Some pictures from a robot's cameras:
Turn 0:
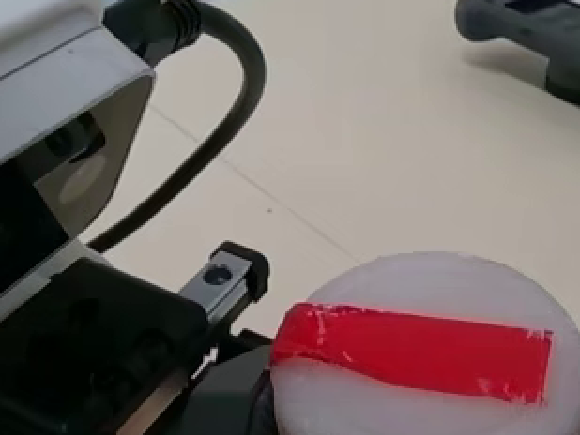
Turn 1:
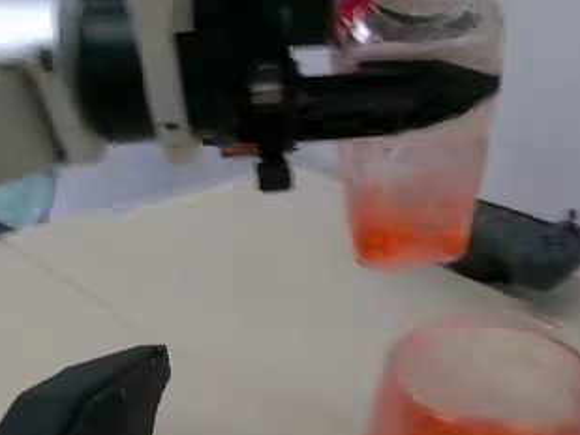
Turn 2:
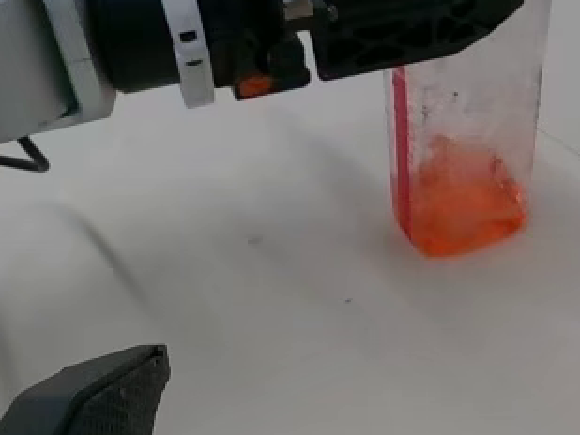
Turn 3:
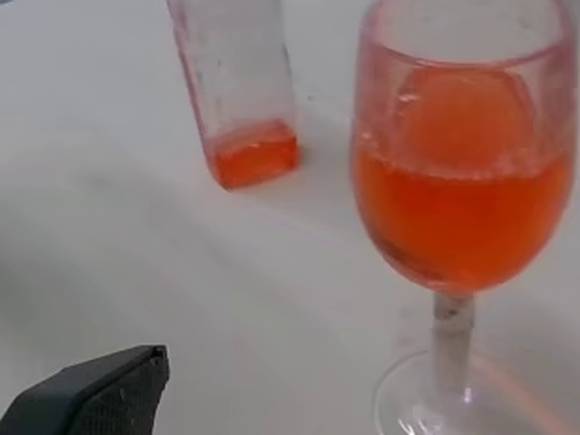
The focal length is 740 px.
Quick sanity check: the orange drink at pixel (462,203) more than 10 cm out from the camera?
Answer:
yep
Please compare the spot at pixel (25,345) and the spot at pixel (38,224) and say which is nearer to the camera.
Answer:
spot at pixel (25,345)
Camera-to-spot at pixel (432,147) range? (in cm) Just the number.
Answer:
20.4
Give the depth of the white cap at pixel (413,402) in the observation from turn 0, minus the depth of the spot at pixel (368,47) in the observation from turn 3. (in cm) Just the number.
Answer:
-12.8
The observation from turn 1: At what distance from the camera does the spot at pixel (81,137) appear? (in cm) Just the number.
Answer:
27.6
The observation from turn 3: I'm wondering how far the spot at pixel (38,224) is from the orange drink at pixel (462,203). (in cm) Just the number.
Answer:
30.8
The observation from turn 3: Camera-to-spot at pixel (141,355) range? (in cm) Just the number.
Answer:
9.7
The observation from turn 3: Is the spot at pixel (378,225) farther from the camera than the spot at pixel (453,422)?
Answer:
nope
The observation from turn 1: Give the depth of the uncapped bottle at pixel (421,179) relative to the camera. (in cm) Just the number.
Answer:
28.6
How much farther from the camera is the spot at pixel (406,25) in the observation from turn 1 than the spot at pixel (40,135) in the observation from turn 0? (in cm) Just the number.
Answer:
15.8
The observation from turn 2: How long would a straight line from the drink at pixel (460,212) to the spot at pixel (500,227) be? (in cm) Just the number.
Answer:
2.2
